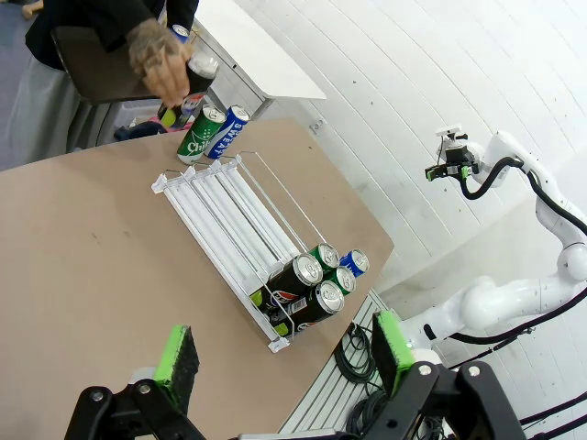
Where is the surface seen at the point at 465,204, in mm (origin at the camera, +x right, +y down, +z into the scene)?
(1048, -114, 1828)

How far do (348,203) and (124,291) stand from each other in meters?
0.777

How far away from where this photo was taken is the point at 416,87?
1745 mm

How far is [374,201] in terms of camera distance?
6.949 ft

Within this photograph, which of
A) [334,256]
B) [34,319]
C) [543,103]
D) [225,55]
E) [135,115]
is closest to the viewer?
[34,319]

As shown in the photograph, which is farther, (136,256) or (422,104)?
(422,104)

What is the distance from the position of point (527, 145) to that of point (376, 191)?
1005mm

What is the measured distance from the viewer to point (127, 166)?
0.566 metres

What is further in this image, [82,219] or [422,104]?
[422,104]

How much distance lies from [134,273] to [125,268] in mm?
17

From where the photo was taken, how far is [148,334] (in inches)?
17.16

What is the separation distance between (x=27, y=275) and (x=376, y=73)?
78.09 inches

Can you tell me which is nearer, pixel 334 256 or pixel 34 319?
pixel 34 319

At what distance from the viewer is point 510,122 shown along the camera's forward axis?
151.9cm

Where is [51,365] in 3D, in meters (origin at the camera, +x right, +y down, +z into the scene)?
(-0.306, 0.180, 0.316)

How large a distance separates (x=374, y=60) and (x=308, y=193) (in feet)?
4.403

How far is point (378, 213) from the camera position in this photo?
2.132 metres

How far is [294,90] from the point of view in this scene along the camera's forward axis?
4.470 ft

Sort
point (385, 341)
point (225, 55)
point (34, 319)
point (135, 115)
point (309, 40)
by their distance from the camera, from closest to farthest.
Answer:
1. point (385, 341)
2. point (34, 319)
3. point (225, 55)
4. point (135, 115)
5. point (309, 40)

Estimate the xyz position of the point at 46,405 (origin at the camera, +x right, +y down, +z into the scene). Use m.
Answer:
(-0.303, 0.224, 0.282)

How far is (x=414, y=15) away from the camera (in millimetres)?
1587

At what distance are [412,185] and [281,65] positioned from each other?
1.080 meters

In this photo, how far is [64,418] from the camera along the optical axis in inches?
11.41
